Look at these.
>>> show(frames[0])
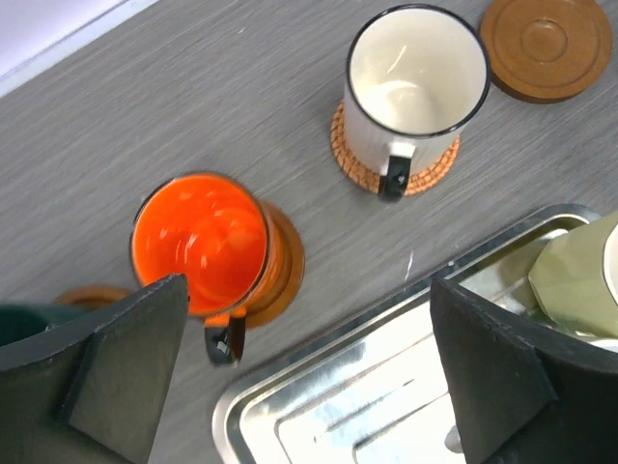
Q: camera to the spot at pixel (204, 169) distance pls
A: Looks like 35.8 centimetres.
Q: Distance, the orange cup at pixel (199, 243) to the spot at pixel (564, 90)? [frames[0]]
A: My estimate is 32.5 centimetres.
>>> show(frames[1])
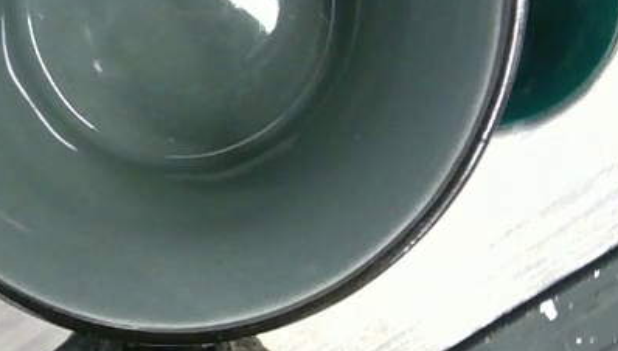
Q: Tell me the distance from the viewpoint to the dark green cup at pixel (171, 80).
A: The camera is 15.0 centimetres from the dark green cup at pixel (171, 80).
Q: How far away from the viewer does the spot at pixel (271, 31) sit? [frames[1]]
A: It's about 14.9 centimetres away.
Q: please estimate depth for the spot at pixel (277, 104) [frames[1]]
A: Around 15.4 centimetres.
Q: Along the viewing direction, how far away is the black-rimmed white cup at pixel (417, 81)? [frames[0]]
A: It's about 31.2 centimetres away.
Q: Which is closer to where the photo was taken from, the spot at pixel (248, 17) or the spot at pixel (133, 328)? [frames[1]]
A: That's the spot at pixel (133, 328).
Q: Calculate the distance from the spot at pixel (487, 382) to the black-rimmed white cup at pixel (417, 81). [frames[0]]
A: Roughly 26.2 centimetres.
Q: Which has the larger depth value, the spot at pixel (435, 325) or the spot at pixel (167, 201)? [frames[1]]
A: It would be the spot at pixel (435, 325).
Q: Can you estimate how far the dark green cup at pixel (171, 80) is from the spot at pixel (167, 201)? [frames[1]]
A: Around 2.8 centimetres, point to point.
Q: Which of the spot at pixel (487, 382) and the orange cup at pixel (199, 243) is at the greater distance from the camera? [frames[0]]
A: the orange cup at pixel (199, 243)
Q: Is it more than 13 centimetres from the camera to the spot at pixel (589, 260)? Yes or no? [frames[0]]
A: Yes
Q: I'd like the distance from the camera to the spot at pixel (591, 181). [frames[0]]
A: Approximately 33.8 centimetres.
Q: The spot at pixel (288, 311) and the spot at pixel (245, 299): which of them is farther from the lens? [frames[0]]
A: The spot at pixel (288, 311) is farther.
